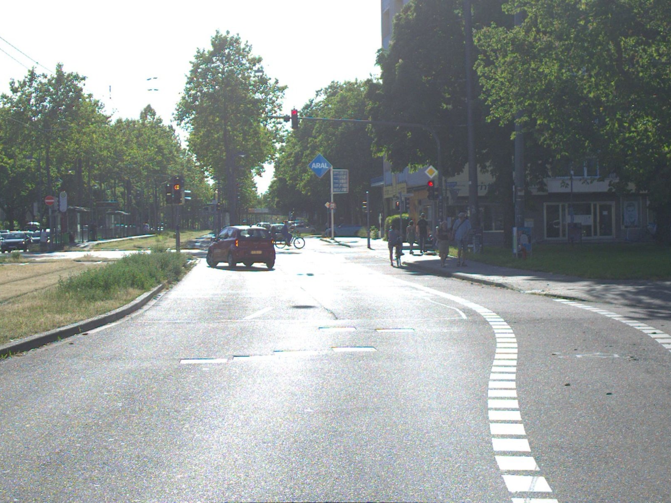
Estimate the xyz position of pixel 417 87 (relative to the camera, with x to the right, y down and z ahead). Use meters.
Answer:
(3.45, -6.88, 60.57)

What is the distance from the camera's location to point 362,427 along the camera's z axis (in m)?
10.9

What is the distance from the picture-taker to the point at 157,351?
1743 cm

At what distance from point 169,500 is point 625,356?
382 inches

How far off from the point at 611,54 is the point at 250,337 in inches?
585

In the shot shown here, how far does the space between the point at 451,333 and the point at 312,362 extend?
4.10m

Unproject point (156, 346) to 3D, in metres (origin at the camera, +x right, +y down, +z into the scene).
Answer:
(-2.25, 1.18, 18.02)

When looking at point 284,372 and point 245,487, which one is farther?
point 284,372

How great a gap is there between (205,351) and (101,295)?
31.3 ft

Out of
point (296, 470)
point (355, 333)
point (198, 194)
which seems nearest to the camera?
point (296, 470)

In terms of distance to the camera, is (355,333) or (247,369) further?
(355,333)

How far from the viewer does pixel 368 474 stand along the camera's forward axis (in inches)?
350

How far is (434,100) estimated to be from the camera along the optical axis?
200ft

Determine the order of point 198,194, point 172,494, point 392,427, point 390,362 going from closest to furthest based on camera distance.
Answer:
point 172,494
point 392,427
point 390,362
point 198,194

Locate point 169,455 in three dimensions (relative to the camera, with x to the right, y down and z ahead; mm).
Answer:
(-1111, 1357, 9584)

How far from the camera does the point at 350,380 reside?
1419 cm

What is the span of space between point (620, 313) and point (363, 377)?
35.0 ft

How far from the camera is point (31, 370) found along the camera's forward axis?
15.3 meters

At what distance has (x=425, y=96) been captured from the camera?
6009 cm

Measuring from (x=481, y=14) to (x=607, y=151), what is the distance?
74.4 feet

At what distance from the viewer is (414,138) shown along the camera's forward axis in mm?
60730

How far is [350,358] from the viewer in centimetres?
1638
